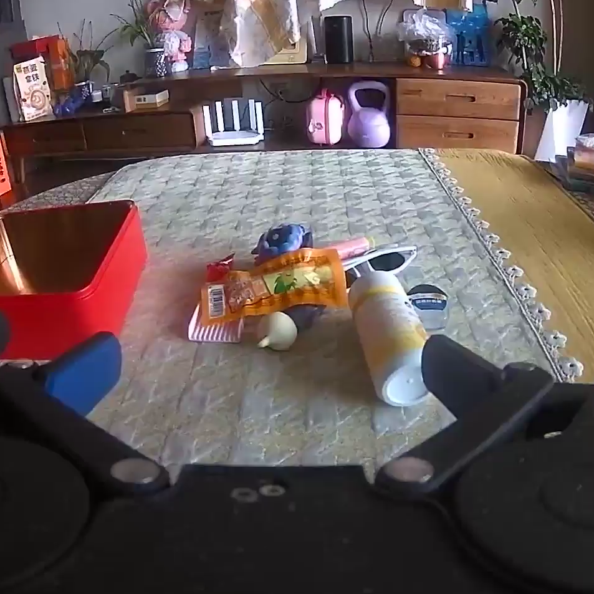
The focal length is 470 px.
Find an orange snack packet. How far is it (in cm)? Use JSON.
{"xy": [306, 275], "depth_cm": 38.4}
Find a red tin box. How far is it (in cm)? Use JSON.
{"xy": [60, 272], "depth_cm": 48.1}
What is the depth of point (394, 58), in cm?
194.6
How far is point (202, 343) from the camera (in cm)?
36.0
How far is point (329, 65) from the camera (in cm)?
189.5
